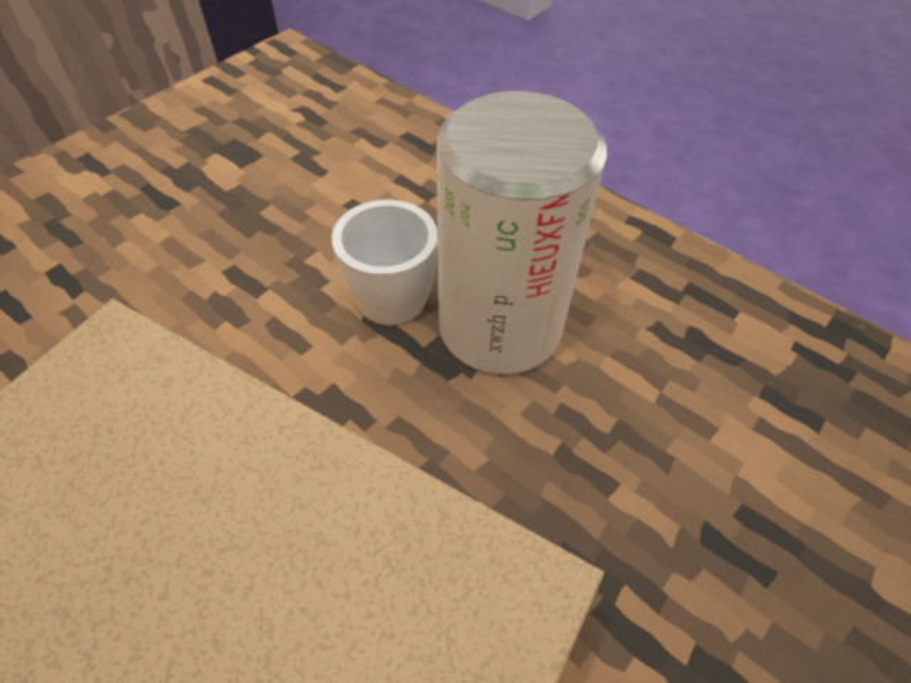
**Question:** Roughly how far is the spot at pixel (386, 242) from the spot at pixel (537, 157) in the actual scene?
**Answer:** 13.1 centimetres

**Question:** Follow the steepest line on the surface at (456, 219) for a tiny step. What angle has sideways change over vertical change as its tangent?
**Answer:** 0 deg

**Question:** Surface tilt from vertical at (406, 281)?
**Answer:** 2 deg

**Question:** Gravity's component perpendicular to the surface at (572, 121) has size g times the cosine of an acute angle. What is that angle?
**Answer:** 0 deg

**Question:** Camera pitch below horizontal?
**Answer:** 53 deg

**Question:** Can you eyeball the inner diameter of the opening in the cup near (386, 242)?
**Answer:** 4.4 centimetres

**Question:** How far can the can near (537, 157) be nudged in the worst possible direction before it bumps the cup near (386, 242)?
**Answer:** 0.4 centimetres

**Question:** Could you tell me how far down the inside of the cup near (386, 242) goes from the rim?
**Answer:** 4.3 centimetres

